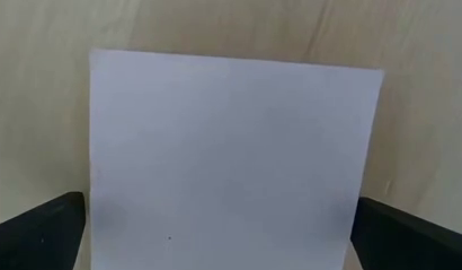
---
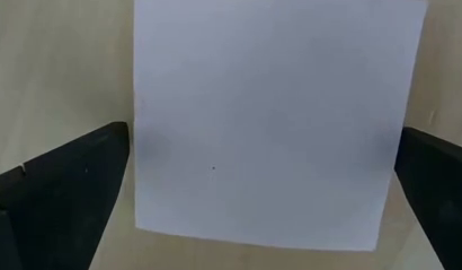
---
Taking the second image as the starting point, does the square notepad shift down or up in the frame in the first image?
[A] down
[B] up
A
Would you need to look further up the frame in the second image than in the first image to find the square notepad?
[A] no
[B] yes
B
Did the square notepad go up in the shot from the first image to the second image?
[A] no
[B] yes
B
